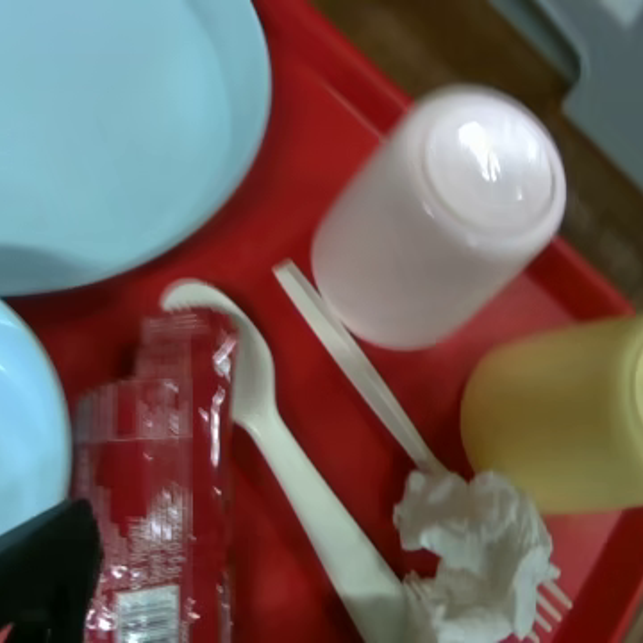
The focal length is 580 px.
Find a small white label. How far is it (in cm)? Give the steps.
Location: (147, 608)
Edge pixels: (116, 614), (177, 614)
Size in pixels = 177 - 116 = 61 px
Physical size ≈ 1.7 cm
Depth = focal length * physical size / size in pixels = 580 * 1.7 / 61 = 16.2 cm
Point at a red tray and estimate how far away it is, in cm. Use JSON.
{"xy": [336, 104], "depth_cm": 25.9}
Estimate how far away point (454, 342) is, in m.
0.247
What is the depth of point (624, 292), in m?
0.284
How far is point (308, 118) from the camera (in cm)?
25.3
